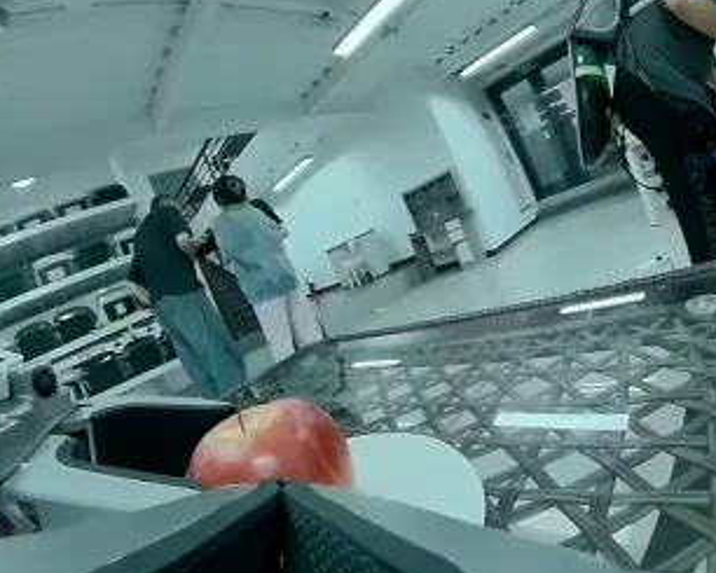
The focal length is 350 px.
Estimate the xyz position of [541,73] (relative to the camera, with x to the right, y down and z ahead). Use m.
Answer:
(3.236, -3.589, 5.459)

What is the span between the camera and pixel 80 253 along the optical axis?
2087 millimetres

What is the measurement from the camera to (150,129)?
297.9 centimetres

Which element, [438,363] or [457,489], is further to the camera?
[438,363]

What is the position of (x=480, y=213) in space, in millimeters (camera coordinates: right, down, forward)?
(1699, -993, 4869)

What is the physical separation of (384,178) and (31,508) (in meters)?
5.539

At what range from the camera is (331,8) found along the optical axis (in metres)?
2.731

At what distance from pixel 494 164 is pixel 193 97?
4.565m

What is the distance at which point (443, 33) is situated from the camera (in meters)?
4.259

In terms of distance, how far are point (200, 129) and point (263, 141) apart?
65.41 inches

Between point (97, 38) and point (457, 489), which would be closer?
point (457, 489)

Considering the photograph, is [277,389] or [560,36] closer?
[277,389]

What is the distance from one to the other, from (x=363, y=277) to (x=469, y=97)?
3.560 m

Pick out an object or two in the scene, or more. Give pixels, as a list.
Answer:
- apple [267, 440]

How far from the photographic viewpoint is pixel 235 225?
202.2cm

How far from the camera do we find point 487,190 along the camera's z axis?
5185mm

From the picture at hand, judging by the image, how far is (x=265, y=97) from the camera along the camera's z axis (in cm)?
387.2

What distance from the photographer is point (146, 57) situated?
2287 mm
